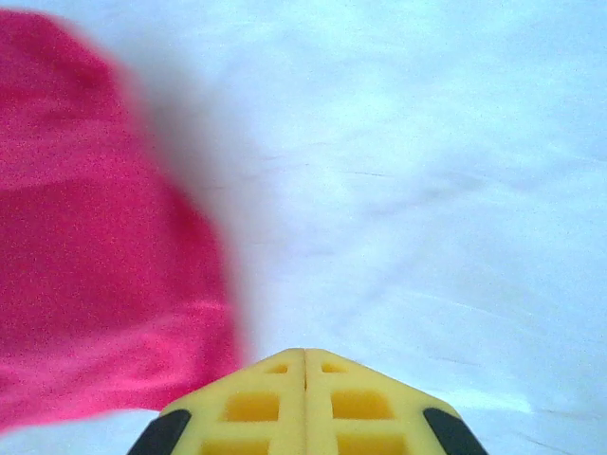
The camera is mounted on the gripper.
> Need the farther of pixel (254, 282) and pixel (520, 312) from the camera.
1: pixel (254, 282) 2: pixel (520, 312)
1
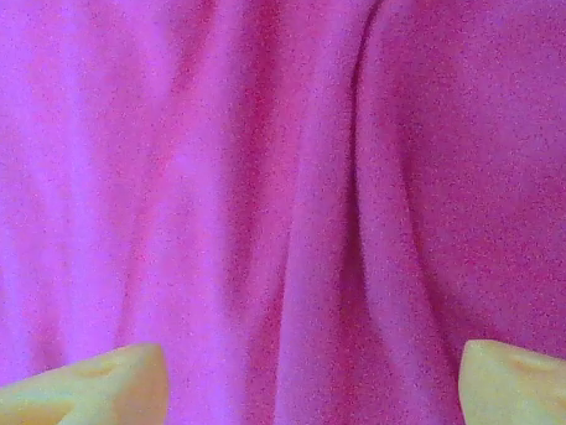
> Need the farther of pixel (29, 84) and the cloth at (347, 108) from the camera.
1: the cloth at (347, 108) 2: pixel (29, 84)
2
